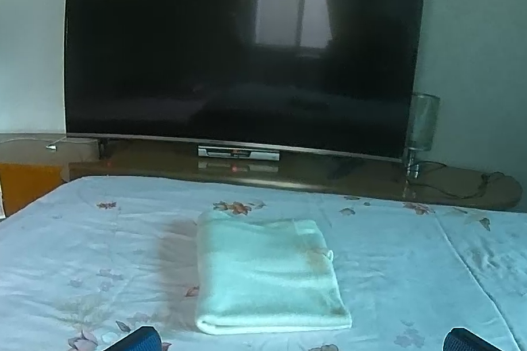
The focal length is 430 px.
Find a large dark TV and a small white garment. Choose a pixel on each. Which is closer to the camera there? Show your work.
Large dark TV: at (238, 42), depth ≈ 124.8 cm
Small white garment: at (264, 276), depth ≈ 54.3 cm
Depths: 54.3 < 124.8
Answer: small white garment
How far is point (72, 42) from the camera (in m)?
1.262
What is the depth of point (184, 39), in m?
1.252
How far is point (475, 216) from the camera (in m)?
0.911
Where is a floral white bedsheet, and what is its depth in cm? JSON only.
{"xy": [97, 260], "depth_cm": 58.1}
